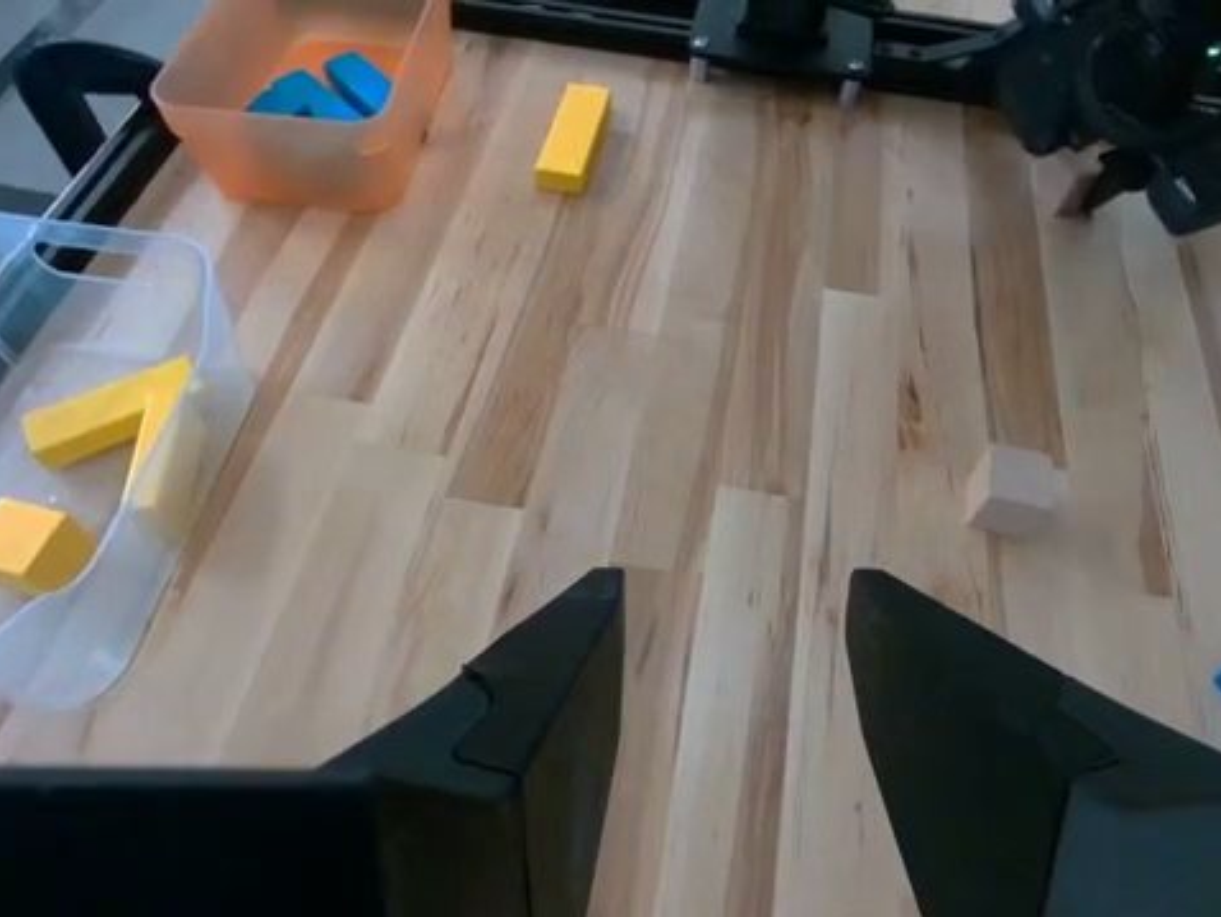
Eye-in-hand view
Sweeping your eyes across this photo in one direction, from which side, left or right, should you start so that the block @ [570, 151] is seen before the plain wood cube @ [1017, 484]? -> left
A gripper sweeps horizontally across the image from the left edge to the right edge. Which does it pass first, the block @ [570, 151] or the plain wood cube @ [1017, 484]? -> the block
